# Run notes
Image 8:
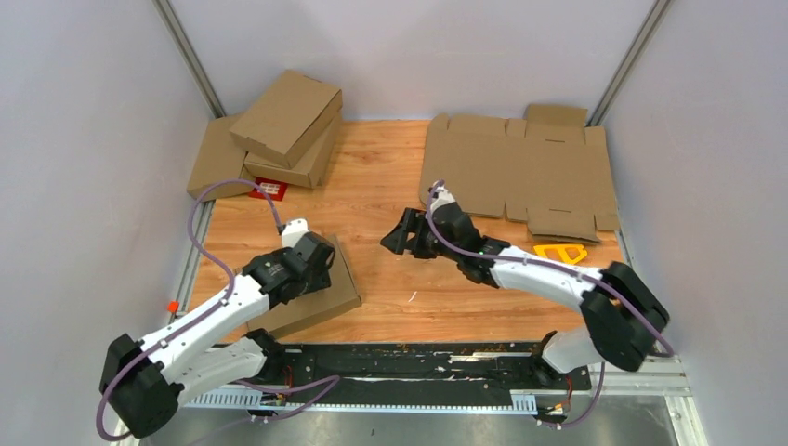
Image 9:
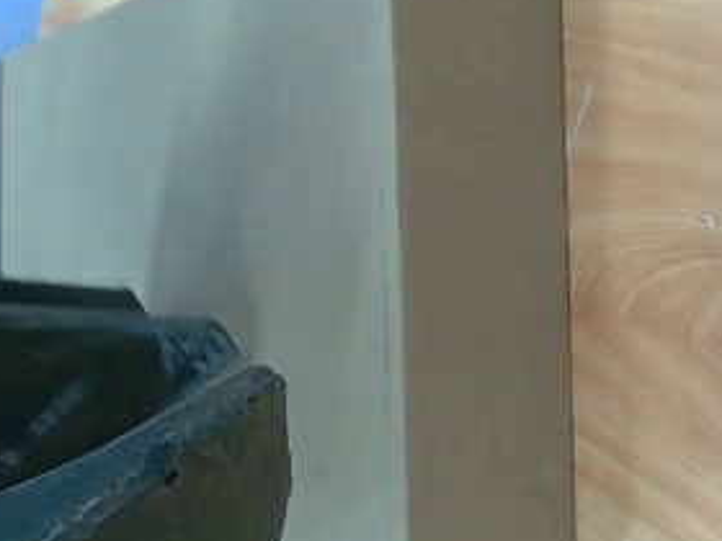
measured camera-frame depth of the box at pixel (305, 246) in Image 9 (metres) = 0.31
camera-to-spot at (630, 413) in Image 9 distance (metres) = 0.29
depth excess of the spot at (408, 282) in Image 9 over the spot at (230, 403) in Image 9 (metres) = 0.14
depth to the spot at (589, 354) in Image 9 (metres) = 0.30
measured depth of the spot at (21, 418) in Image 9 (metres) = 0.28
